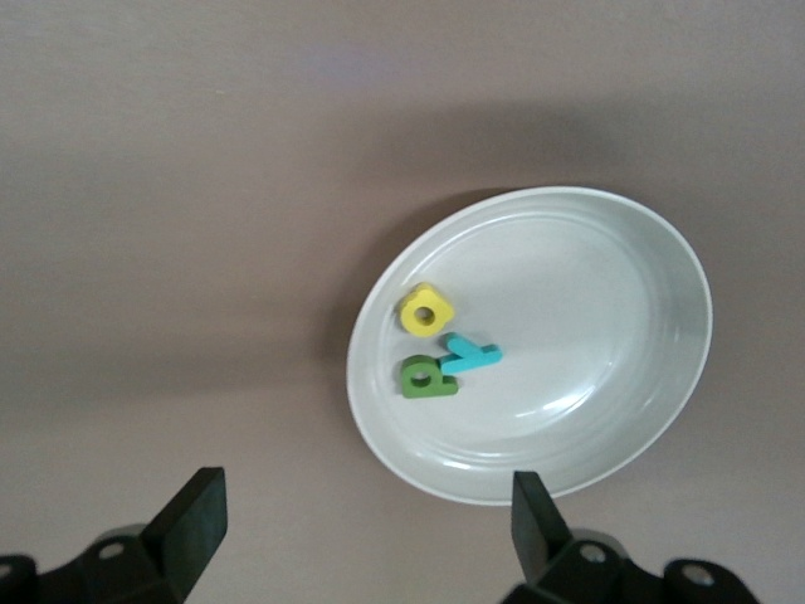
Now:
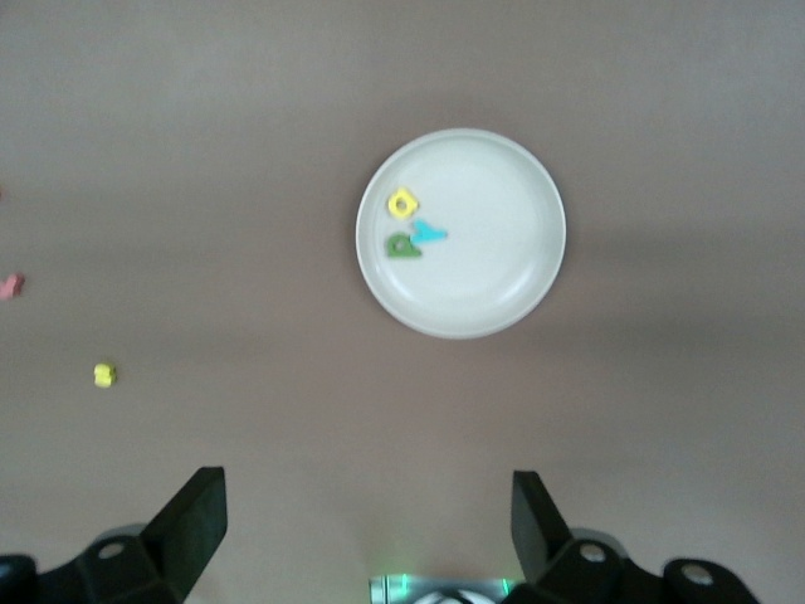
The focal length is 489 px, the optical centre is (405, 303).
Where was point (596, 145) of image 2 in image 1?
[759, 191]
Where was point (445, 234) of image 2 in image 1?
[500, 353]
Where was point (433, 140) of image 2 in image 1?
[490, 208]
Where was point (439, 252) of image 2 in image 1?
[489, 379]
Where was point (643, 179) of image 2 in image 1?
out of view
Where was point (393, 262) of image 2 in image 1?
[410, 401]
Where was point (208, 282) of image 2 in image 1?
[82, 456]
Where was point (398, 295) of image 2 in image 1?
[421, 450]
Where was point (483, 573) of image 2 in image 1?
out of view
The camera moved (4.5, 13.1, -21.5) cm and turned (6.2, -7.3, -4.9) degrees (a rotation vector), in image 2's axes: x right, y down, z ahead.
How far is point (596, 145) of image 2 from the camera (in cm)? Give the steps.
In image 1: (759, 191)
Lens distortion: small
Corrected for the turn = (759, 191) rotated by (-6.2, 7.3, 4.9) degrees = (864, 272)
Parallax in x = 864 − 596 = 268 px
Pixels from centre = 864 − 405 = 459 px
Depth = (focal length × move right − pixels from centre × move ahead) / parallax = (489 × 4.5 − 459 × (-21.5)) / 268 = (2200.5 − (-9868.5)) / 268 = 12069 / 268 = 45.0 cm
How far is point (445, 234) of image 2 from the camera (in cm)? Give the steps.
In image 1: (500, 353)
Lens distortion: small
Corrected for the turn = (500, 353) rotated by (-6.2, 7.3, 4.9) degrees = (562, 421)
Parallax in y = 421 − 234 = 187 px
Pixels from centre = 421 − 303 = 118 px
Depth = (focal length × move down − pixels from centre × move ahead) / parallax = (489 × 13.1 − 118 × (-21.5)) / 187 = (6405.9 − (-2537)) / 187 = 8942.9 / 187 = 47.8 cm
